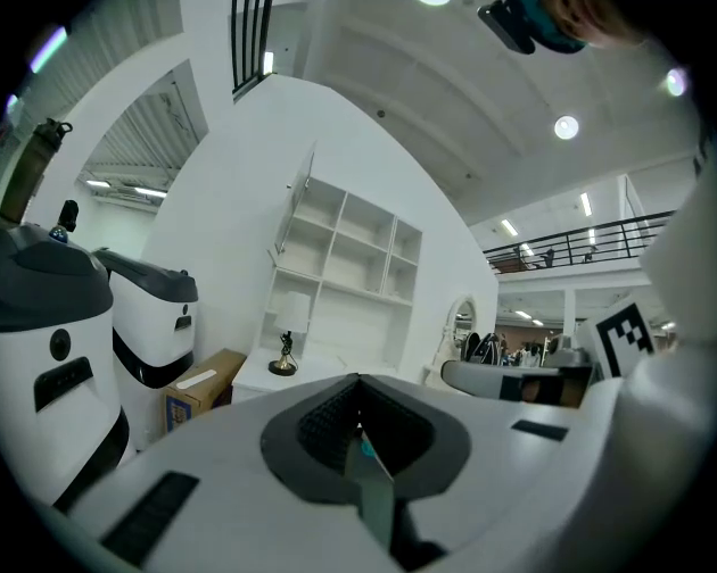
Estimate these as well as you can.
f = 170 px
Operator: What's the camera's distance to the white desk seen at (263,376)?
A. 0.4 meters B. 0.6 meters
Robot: B
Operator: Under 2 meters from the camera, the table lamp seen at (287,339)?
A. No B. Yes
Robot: B
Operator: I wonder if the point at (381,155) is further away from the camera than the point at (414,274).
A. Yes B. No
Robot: A
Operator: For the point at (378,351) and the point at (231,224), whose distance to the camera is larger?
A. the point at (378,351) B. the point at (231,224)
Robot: A
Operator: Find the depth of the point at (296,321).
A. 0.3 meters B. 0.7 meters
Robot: B
